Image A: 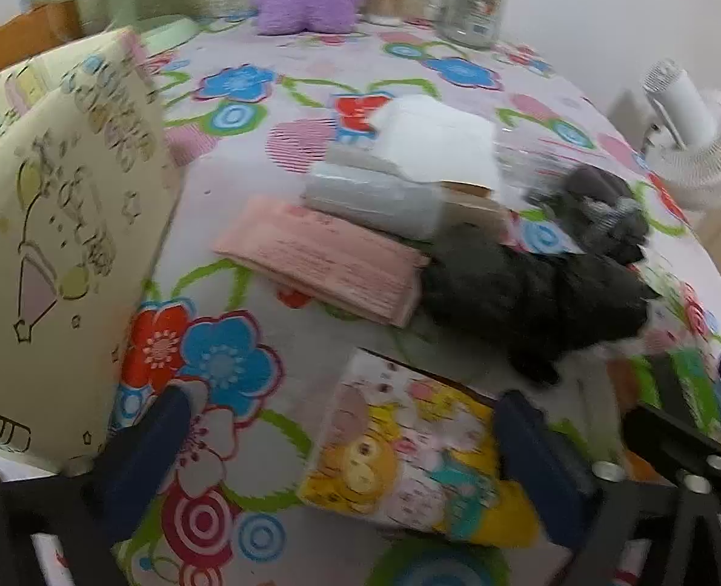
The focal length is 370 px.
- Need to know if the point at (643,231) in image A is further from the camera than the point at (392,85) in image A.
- no
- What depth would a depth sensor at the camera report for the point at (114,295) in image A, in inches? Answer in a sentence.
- The scene depth at the point at (114,295) in image A is 4.5 inches.
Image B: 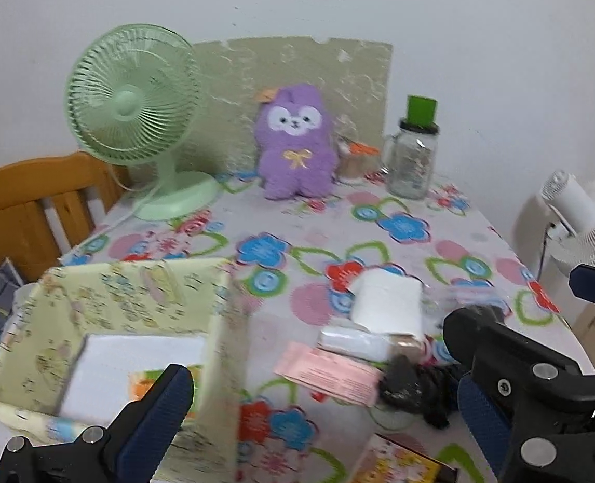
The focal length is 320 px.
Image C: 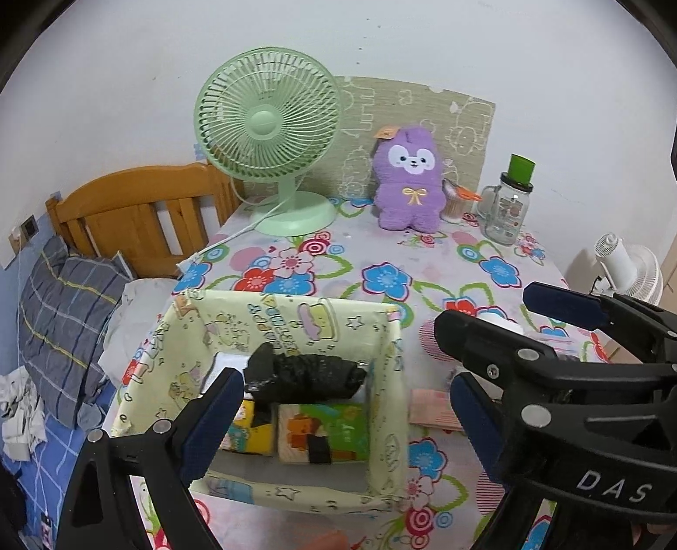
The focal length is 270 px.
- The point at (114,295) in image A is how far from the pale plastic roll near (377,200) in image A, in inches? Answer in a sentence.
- The direct distance between the pale plastic roll near (377,200) in image A and the point at (114,295) in image A works out to 4.7 inches.
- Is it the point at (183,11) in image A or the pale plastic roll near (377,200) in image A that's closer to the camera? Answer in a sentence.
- Comparing the point at (183,11) in image A with the pale plastic roll near (377,200) in image A, the nearer to the camera is the pale plastic roll near (377,200) in image A.
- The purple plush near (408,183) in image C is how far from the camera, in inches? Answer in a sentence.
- The photo places the purple plush near (408,183) in image C at a depth of 18.4 inches.
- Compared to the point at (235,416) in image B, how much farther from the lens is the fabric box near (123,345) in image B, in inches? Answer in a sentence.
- Behind the point at (235,416) in image B, at a greater camera distance, sits the fabric box near (123,345) in image B, by 3.0 inches.
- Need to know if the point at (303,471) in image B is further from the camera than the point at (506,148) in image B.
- no
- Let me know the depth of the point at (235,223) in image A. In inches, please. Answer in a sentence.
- The point at (235,223) in image A lies at roughly 6.7 inches from the camera.
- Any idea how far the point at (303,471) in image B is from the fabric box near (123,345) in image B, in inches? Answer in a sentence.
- The segment joining the point at (303,471) in image B and the fabric box near (123,345) in image B has a length of 8.6 inches.
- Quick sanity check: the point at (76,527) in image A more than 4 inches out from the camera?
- no
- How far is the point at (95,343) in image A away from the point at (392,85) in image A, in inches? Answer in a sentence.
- The straight-line distance between the point at (95,343) in image A and the point at (392,85) in image A is 11.4 inches.
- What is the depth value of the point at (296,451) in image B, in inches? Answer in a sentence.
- Measured from the camera, the point at (296,451) in image B is 8.3 inches away.
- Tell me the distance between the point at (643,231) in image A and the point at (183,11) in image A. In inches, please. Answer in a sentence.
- Between the point at (643,231) in image A and the point at (183,11) in image A, the distance is 25.0 inches.
